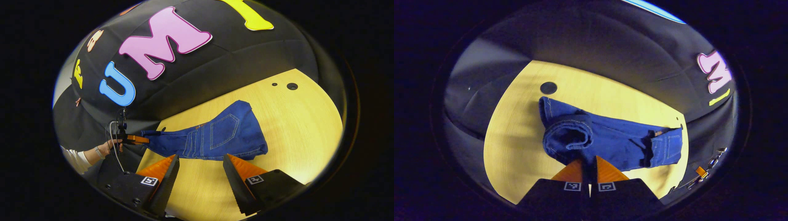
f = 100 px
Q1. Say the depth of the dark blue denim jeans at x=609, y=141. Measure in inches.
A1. 10.9

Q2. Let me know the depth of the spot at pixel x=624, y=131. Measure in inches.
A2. 11.6

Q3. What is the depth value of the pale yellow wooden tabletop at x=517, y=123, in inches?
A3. 9.1

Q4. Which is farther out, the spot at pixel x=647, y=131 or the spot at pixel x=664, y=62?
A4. spot at pixel x=647, y=131

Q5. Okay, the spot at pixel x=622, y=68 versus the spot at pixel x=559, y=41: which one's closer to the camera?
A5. spot at pixel x=559, y=41

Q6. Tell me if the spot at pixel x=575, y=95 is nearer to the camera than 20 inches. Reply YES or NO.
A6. YES

